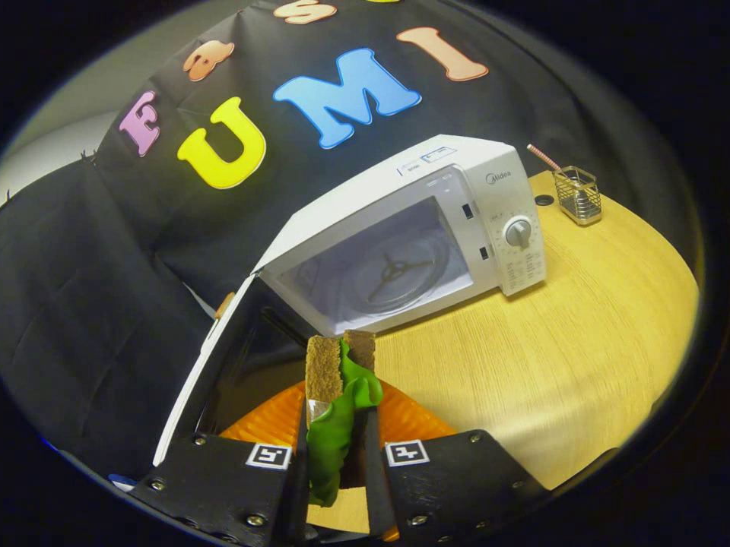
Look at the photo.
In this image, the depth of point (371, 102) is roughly 20.8 inches.
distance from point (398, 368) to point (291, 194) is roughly 25.0 inches
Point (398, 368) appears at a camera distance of 14.1 inches.
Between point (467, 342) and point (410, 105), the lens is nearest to point (467, 342).
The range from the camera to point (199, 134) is 22.3 inches.
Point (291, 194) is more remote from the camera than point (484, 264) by 14.8 inches.
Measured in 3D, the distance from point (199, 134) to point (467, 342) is 38.8 inches.
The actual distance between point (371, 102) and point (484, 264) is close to 22.7 inches.
